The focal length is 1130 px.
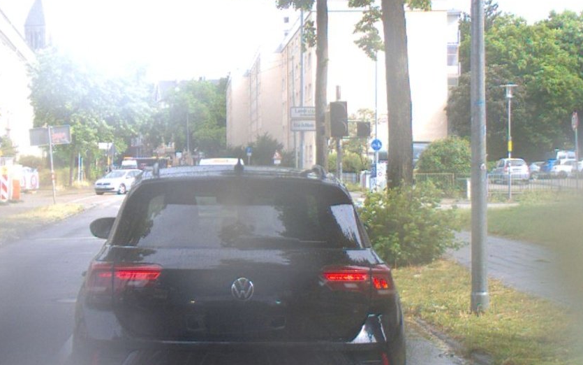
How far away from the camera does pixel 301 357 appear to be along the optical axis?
541cm

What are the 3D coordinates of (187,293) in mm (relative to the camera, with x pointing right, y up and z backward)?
(-508, -515, -5482)

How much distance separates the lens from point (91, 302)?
212 inches

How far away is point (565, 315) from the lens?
11.3 meters

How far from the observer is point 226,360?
5385 millimetres

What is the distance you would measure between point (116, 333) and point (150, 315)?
0.18m

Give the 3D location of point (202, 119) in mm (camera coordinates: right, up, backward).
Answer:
(-2749, 1853, -34866)

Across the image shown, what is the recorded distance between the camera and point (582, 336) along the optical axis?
10.1m

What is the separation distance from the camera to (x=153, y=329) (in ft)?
18.0

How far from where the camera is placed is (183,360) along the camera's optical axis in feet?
17.5

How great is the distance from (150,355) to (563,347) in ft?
16.6

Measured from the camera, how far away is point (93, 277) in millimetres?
5438

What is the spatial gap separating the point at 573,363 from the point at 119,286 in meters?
4.46

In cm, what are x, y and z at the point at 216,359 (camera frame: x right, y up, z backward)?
(-35, -80, -532)

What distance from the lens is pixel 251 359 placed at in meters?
5.35

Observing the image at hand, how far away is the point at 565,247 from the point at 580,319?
923 centimetres

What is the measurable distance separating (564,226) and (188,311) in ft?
63.9
